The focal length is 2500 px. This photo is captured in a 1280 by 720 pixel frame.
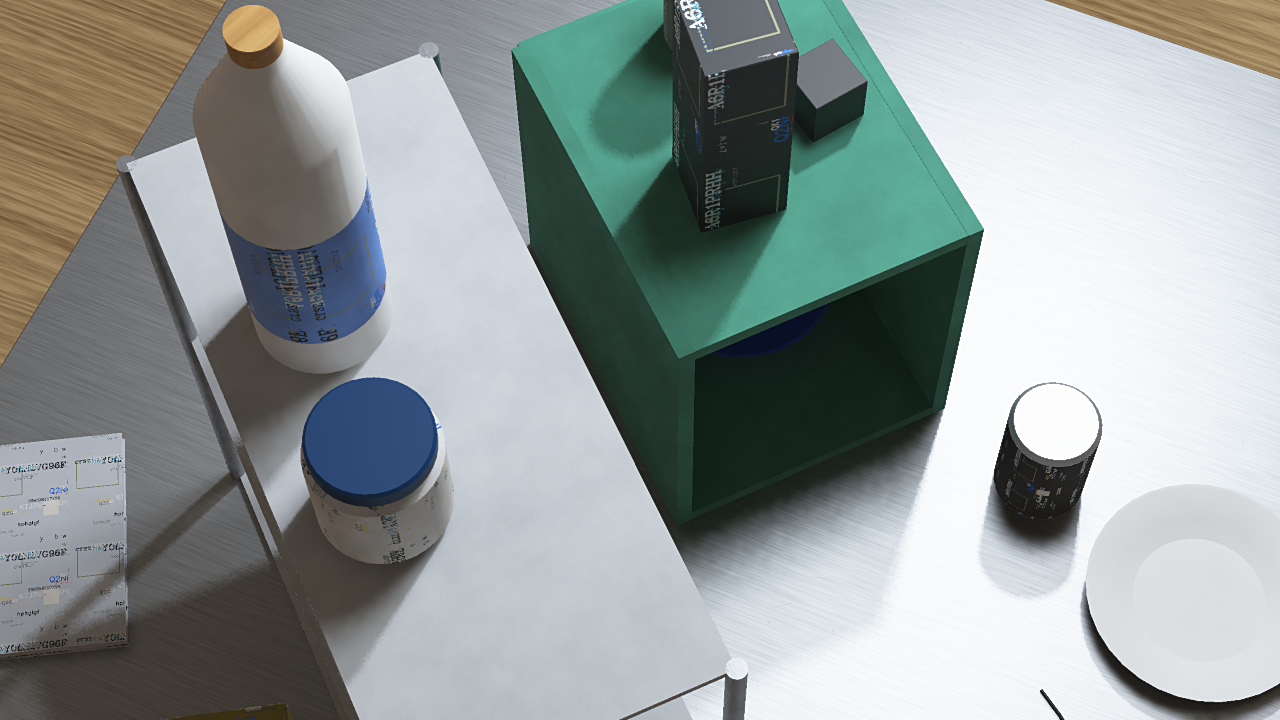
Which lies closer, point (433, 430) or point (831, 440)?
point (433, 430)

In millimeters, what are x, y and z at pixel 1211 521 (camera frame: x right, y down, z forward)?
(464, 131, 2027)

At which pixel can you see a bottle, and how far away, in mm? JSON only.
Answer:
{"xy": [293, 197], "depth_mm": 1380}

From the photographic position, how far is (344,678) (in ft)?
4.83

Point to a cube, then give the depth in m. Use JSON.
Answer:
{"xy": [828, 91], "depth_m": 1.829}

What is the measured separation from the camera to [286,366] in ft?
5.15

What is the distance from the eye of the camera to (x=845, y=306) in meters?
2.12

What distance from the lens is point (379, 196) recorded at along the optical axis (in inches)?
63.99

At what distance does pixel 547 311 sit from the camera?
5.199 ft

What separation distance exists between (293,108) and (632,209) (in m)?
0.53

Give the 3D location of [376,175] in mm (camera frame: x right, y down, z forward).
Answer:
(-172, -121, 1633)

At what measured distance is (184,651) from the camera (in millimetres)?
1995

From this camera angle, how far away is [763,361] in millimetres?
2096

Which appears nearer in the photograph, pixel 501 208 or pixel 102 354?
pixel 501 208

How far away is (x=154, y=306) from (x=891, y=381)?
63.2 centimetres

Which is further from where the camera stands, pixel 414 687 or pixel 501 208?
pixel 501 208

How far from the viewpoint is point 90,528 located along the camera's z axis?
6.665 feet

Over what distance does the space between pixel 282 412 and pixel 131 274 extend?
2.129 feet

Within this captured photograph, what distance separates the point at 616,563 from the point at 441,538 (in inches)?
4.23
